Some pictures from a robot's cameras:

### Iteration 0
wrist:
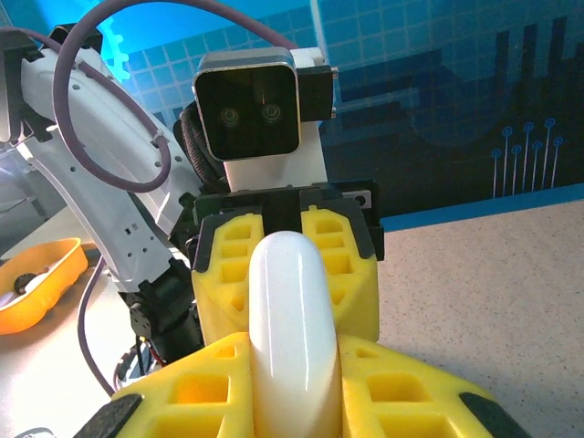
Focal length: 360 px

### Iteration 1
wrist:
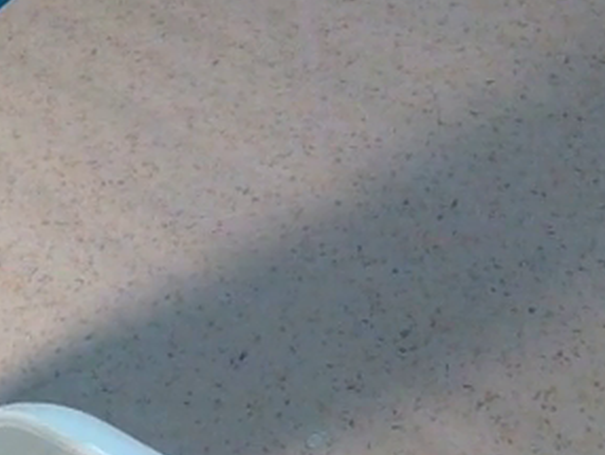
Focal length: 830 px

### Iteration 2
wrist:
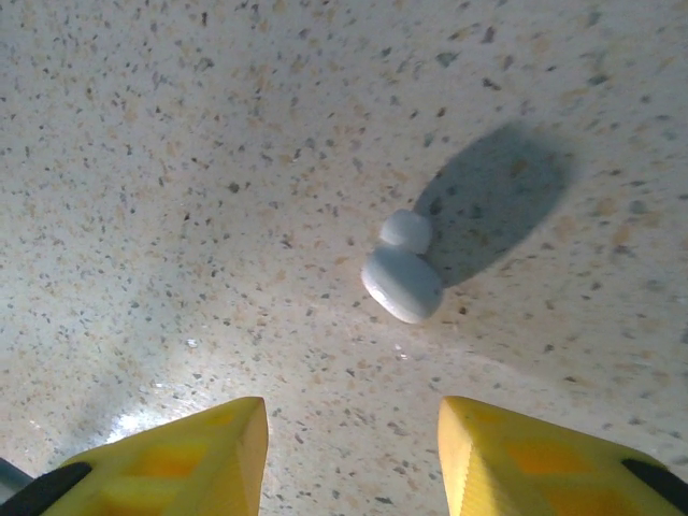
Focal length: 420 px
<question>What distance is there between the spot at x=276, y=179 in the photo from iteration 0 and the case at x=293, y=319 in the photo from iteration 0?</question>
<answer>4.6 inches.</answer>
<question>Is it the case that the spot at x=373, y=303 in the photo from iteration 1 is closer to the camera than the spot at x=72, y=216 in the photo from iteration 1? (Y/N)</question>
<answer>Y.</answer>
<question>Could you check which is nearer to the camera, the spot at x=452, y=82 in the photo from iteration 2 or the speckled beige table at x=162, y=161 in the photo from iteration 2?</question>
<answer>The spot at x=452, y=82 in the photo from iteration 2.</answer>
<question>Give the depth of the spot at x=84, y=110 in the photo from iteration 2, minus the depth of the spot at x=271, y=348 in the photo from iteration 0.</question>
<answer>2.8 inches.</answer>
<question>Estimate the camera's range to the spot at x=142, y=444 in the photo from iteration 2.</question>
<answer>2.7 inches.</answer>
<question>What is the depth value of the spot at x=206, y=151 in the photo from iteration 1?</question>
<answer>20.9 inches.</answer>
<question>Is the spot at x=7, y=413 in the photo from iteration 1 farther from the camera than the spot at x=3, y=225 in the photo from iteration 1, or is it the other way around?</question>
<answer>The spot at x=3, y=225 in the photo from iteration 1.</answer>
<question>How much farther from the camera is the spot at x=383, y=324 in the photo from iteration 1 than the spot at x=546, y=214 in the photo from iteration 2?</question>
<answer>12.9 inches.</answer>
